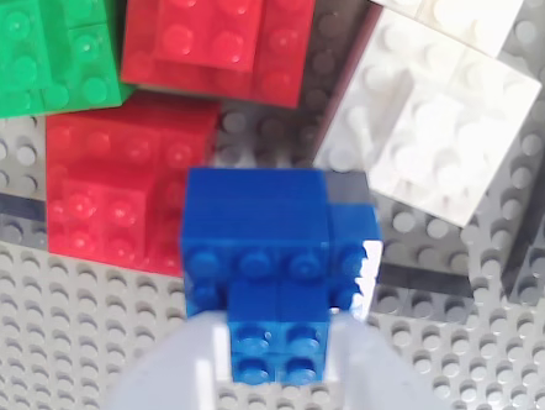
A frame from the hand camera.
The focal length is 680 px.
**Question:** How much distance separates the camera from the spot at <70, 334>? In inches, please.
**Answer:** About 7 inches.

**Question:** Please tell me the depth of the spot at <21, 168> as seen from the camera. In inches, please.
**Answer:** Roughly 6 inches.

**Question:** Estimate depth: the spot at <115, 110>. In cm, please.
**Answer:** 13 centimeters, roughly.

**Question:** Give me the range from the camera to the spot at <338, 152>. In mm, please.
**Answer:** Looks like 122 millimeters.

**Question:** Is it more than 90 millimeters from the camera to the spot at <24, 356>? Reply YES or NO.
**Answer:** YES.

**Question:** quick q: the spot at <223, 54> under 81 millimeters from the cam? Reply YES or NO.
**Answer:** NO.

